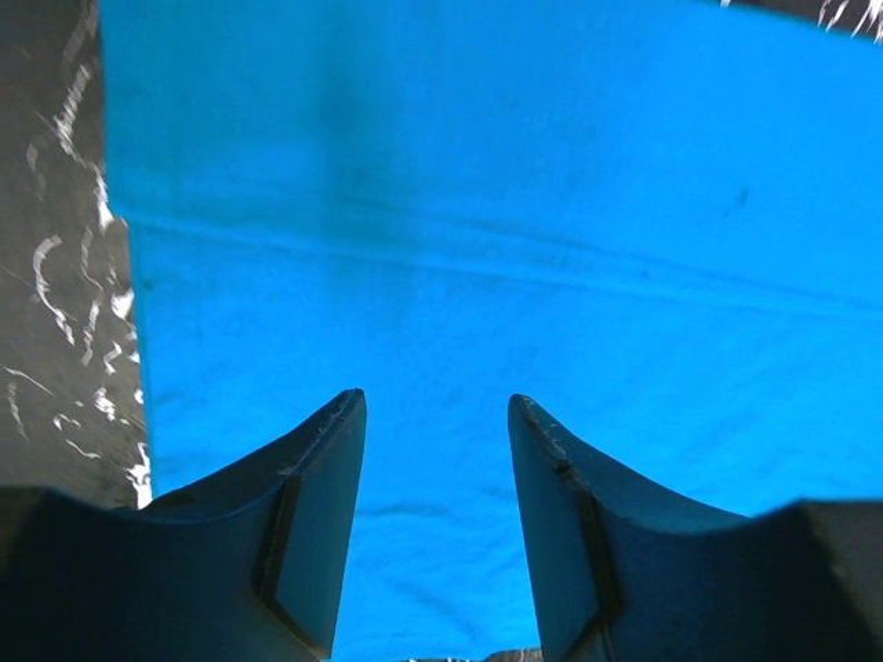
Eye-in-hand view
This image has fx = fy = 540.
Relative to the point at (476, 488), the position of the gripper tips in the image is higher.
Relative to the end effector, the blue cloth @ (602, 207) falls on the right.
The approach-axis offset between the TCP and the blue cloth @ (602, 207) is 10.2 cm.
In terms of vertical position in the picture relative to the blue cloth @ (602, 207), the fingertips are further down.
